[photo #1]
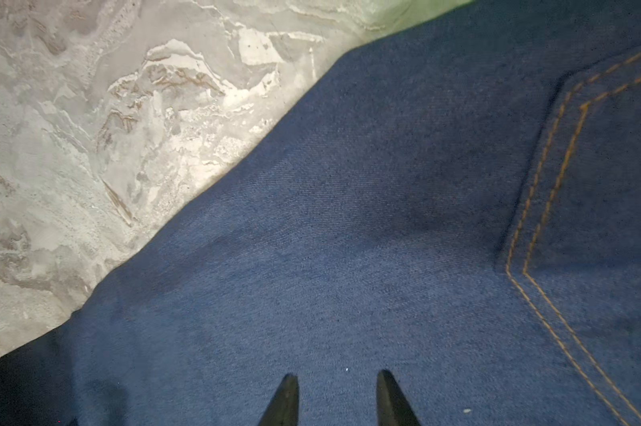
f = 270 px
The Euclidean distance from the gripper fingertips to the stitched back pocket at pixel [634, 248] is 119 millimeters.
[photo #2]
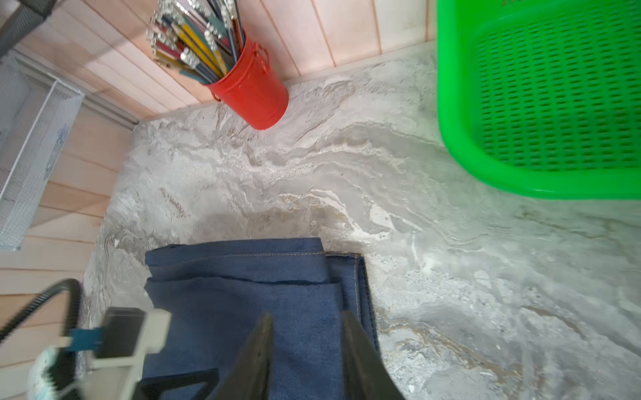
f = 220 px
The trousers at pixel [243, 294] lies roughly 209 millimeters from the fingertips.
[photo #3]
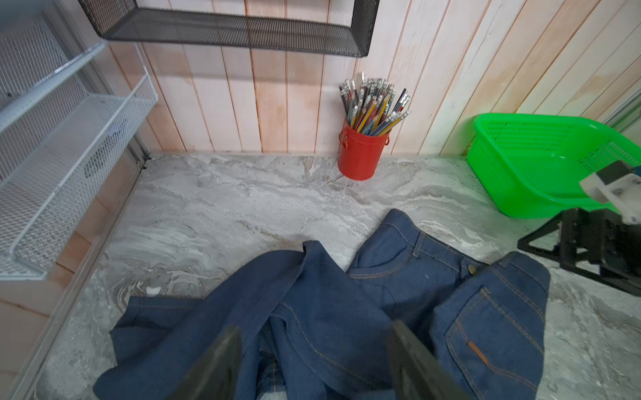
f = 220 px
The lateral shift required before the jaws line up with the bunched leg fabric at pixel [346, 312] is 49 millimeters right.
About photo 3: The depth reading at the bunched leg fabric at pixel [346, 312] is 318 millimeters.
